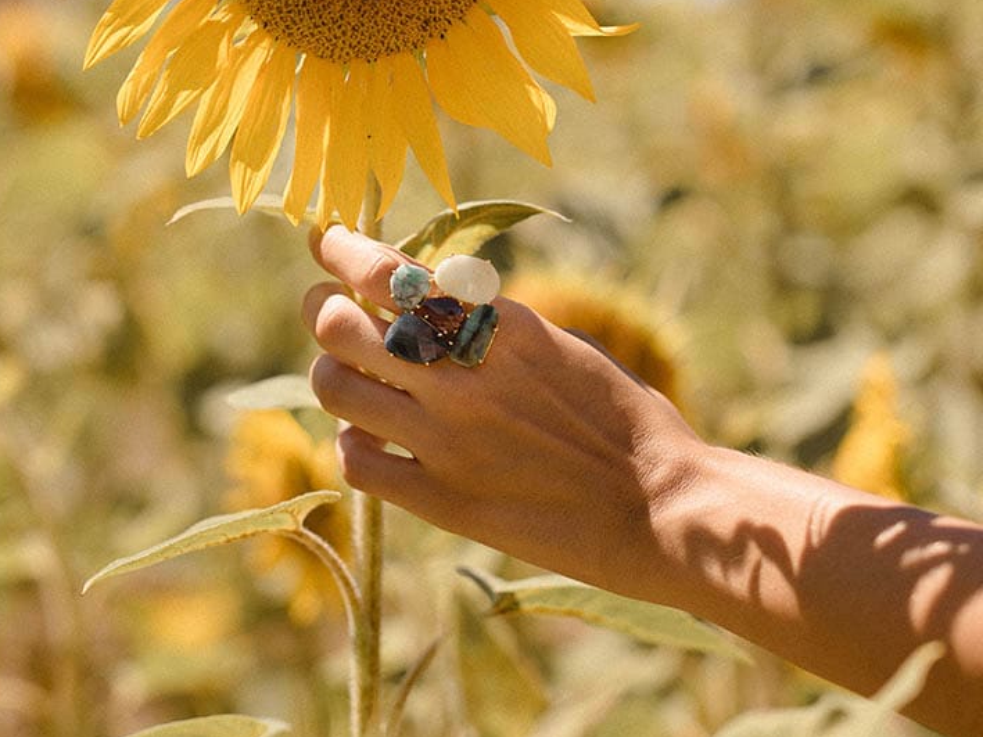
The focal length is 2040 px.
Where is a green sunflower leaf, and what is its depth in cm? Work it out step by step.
Pixel: (605, 613)
Endpoints: (460, 571), (743, 649)
Size in the image = sqrt((743 - 460)**2 + (649 - 571)**2) = 294 px
True size ~ 9.1 cm
Depth = focal length * true size / size in the image = 2040 * 9.1 / 294 = 63.1 cm
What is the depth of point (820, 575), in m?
0.54
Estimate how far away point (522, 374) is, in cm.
57.7
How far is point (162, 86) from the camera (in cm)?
62.5
